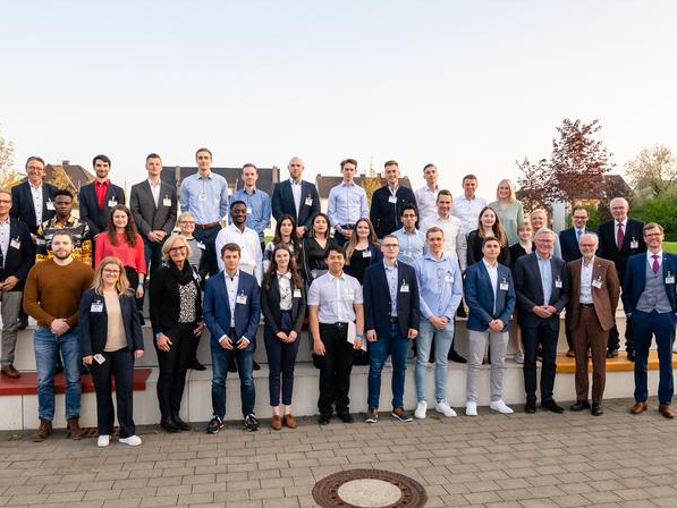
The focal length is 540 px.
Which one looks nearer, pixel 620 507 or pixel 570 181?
pixel 620 507

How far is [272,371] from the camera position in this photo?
19.1 feet

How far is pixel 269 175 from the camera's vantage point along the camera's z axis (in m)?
70.1

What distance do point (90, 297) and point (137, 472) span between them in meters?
1.73

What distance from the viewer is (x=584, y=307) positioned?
6.57 m

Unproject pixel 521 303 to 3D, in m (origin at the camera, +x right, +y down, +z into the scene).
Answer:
(2.22, 0.60, 6.51)

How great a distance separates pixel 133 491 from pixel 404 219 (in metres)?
4.37

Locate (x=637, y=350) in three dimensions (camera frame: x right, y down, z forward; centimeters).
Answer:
(369, 119, 662)

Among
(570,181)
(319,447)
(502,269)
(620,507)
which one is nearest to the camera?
(620,507)

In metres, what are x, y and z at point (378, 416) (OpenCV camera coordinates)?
(0.47, 1.92, 6.32)

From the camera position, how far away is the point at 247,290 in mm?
5797

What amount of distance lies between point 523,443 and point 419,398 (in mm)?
1279

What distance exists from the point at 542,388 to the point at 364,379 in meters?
2.24

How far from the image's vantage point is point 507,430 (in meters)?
5.91

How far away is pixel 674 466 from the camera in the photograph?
16.3 ft

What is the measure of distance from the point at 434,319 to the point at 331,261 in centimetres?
140

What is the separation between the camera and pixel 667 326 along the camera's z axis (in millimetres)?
6397

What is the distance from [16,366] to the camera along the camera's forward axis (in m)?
6.31

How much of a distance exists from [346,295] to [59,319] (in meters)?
2.98

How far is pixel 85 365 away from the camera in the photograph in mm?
5687

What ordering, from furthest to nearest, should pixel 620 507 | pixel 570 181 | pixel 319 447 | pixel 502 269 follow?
1. pixel 570 181
2. pixel 502 269
3. pixel 319 447
4. pixel 620 507

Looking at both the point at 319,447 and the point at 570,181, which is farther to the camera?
the point at 570,181

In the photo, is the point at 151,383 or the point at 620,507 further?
the point at 151,383
